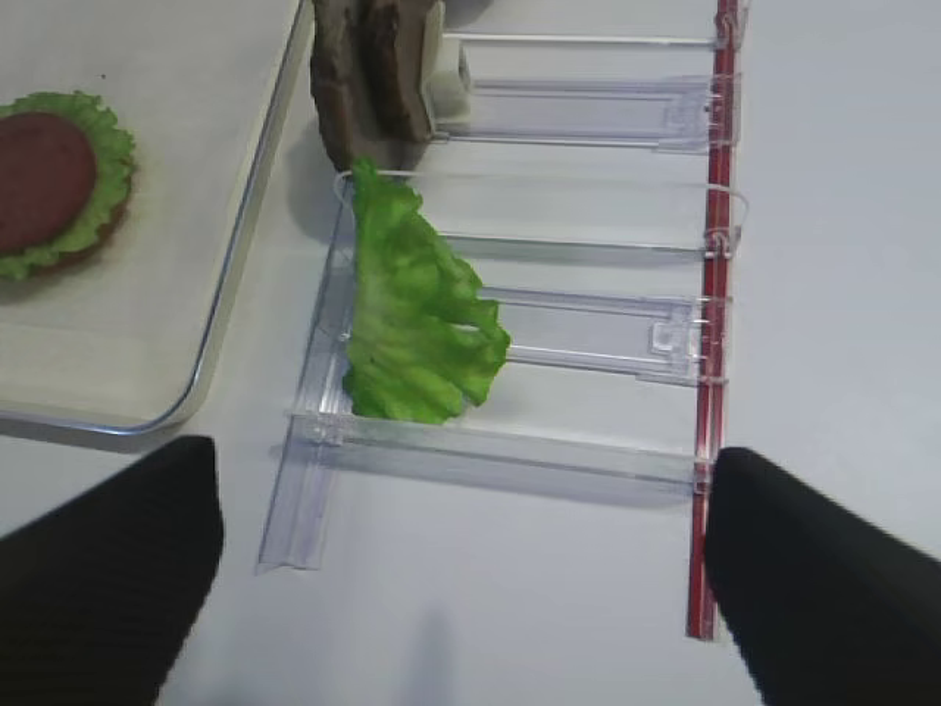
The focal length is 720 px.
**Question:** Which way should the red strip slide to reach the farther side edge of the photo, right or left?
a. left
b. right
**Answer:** a. left

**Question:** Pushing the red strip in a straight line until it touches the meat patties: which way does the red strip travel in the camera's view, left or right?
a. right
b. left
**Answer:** b. left

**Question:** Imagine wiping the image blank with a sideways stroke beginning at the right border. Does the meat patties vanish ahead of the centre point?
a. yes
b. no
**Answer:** b. no

